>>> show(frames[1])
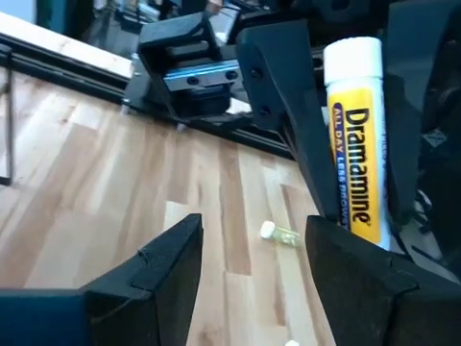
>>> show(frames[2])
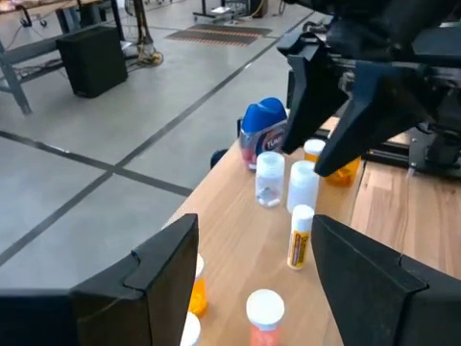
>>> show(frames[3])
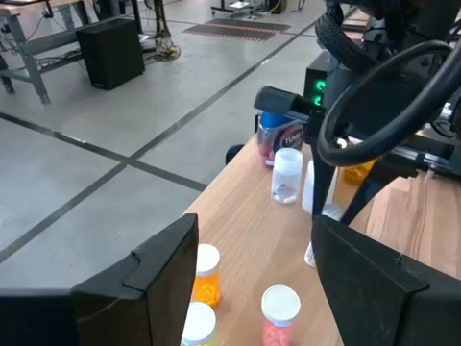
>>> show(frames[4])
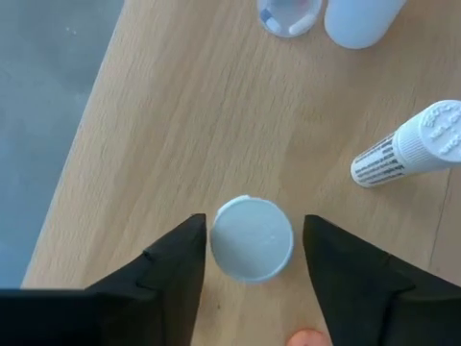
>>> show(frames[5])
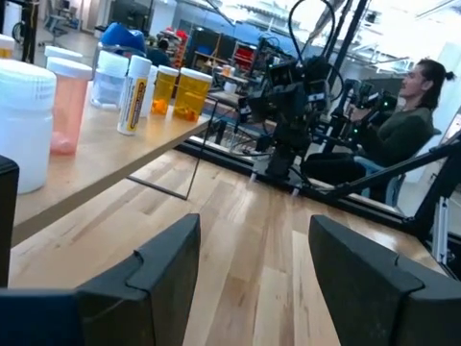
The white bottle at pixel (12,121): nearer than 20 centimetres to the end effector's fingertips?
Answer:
Yes
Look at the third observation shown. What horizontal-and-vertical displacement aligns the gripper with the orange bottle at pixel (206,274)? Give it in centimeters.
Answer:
3.0 centimetres left; 9.8 centimetres down
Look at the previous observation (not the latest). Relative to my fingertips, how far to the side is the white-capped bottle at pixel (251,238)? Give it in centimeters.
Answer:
0.4 centimetres left
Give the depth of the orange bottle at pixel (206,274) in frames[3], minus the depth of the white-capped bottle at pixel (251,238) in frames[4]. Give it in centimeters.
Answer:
14.4 centimetres
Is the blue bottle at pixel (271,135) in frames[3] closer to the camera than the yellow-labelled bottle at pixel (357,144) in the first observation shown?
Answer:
No
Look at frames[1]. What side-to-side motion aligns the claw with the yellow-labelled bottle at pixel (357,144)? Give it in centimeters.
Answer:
3.1 centimetres right
